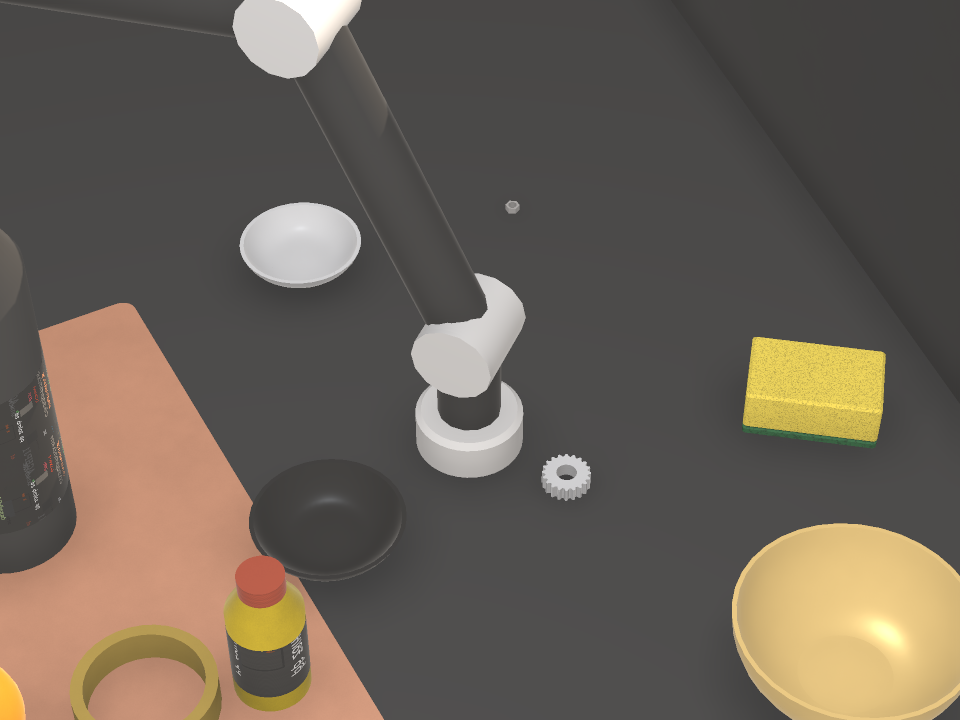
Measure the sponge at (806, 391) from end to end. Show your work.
Real span ≈ 9.3 cm
Endpoints: (747, 384), (882, 400)
Span in pixels = √((882 - 747)² + (400 - 384)²) = 136 px
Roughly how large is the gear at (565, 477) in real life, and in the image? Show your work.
Real span ≈ 3.3 cm
Endpoints: (542, 477), (590, 477)
Span in pixels = 590 - 542 = 48 px
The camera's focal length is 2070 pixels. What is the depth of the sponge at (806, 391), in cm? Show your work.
Distance = focal length × real span / span in pixels = 2070 × 9.3 / 136 = 141.6 cm
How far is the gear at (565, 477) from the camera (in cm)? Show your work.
Distance = focal length × real span / span in pixels = 2070 × 3.3 / 48 = 142.3 cm
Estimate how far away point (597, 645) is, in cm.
133.2
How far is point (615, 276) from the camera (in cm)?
157.9
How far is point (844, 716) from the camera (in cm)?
122.0
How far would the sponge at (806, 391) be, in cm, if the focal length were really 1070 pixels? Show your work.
Distance = focal length × real span / span in pixels = 1070 × 9.3 / 136 = 73.2 cm
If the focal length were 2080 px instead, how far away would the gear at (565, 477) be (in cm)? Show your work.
Distance = focal length × real span / span in pixels = 2080 × 3.3 / 48 = 143.0 cm
